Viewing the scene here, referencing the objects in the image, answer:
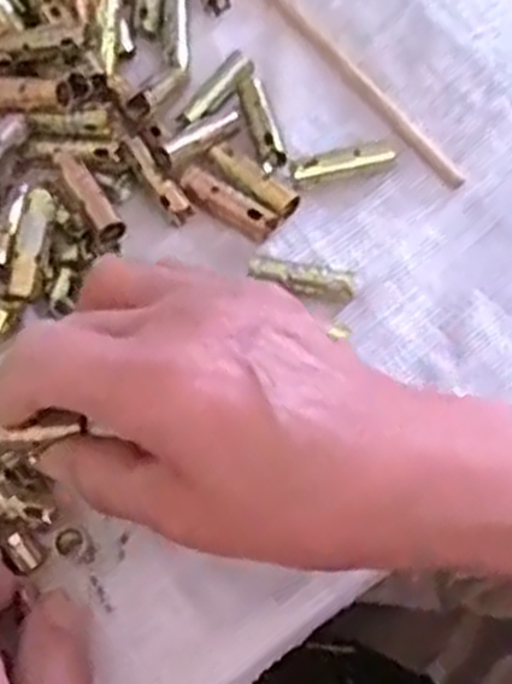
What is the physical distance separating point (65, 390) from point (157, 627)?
8.7 centimetres

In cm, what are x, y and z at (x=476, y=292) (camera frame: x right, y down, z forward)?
(8.1, -1.8, 35.8)

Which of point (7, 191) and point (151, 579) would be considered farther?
point (7, 191)

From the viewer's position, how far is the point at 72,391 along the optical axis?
258 mm

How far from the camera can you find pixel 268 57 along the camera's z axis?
1.346 ft

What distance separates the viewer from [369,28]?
1.356 ft

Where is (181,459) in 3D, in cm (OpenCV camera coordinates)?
(-2.0, 3.1, 25.3)

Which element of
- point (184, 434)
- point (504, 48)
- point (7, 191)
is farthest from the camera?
point (504, 48)

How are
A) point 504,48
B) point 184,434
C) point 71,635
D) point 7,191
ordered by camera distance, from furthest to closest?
point 504,48 > point 7,191 > point 71,635 > point 184,434

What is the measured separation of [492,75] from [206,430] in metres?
0.223

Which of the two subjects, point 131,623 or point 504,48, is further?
point 504,48

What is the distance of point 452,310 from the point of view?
356mm

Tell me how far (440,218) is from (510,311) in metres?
0.048

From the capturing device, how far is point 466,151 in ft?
1.259

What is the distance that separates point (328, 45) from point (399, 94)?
0.125ft

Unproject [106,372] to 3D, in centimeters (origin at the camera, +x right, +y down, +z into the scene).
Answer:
(-3.9, 0.8, 25.2)

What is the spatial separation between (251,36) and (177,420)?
0.225 m

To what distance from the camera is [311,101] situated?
40.1 cm

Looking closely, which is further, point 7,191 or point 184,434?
point 7,191

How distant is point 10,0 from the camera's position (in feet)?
1.295

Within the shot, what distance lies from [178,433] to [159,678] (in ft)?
0.285

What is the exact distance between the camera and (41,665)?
26.6cm

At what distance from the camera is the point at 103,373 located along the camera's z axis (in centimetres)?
25.2
